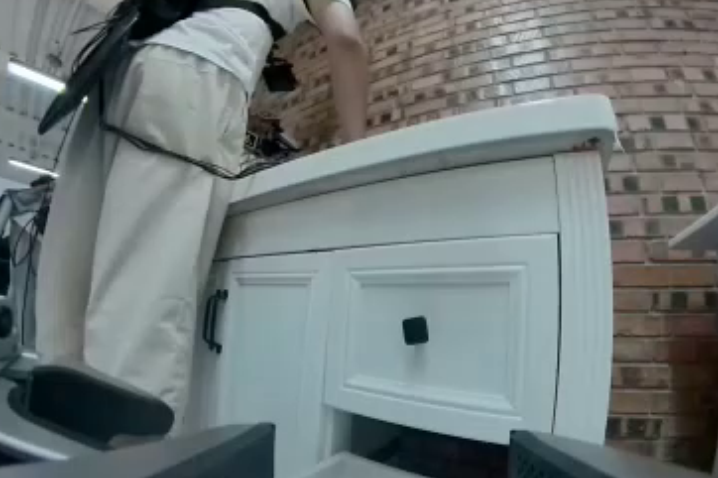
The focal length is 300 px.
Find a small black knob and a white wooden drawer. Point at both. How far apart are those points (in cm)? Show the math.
Small black knob: pixel (415, 326), depth ≈ 33.5 cm
White wooden drawer: pixel (486, 298), depth ≈ 31.5 cm
Offset in the image plane ≈ 8.3 cm
Depth offset = 33.5 − 31.5 = 2.0 cm
Distance = √(offset in the image plane² + depth offset²) = √(8.3² + 2.0²) = 8.5 cm
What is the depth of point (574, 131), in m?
0.26
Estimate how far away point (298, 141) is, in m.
1.31
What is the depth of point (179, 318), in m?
0.42
